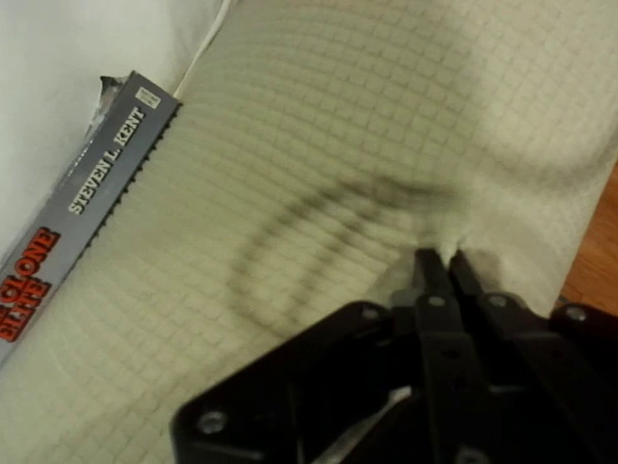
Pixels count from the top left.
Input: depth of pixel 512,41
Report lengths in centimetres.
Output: 16.6 cm
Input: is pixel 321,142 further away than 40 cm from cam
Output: Nope
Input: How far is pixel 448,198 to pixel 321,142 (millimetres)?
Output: 49 mm
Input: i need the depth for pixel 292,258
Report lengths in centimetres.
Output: 16.6 cm
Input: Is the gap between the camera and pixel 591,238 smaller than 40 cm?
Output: Nope
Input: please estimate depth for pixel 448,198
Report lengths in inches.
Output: 6.3 in
